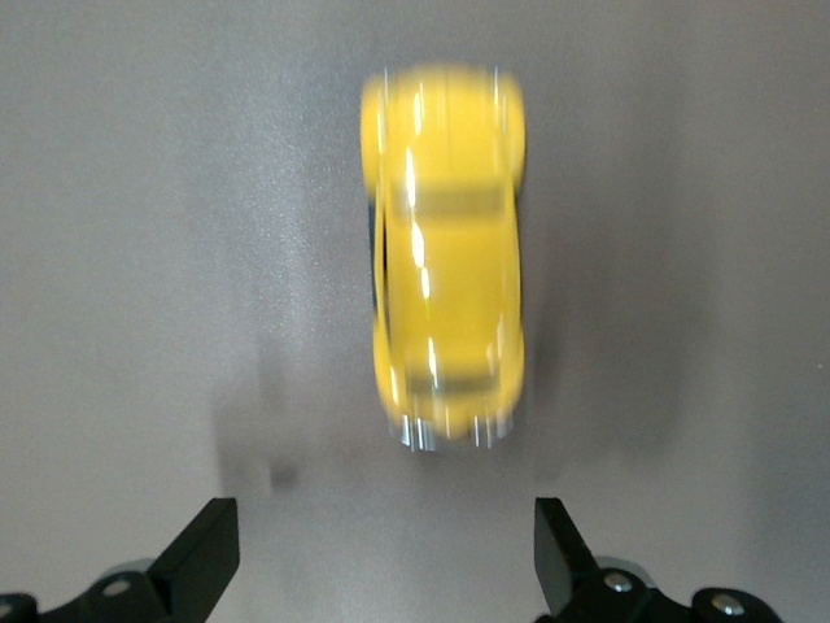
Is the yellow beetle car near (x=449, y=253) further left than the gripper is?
No.
